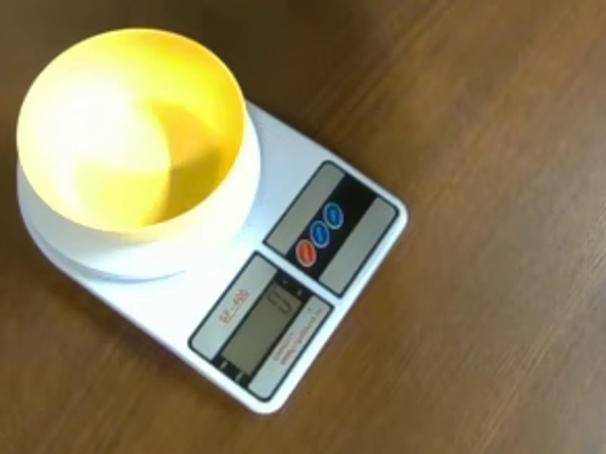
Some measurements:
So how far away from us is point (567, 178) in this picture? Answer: 0.448 meters
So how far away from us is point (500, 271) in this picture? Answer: 0.420 meters
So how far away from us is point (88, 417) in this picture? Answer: 0.370 meters
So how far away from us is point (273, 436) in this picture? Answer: 0.373 meters
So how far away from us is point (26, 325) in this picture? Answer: 0.388 meters
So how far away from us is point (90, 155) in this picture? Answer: 0.385 meters
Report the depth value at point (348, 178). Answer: 0.415 meters
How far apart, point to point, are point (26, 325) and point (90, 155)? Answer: 0.108 meters
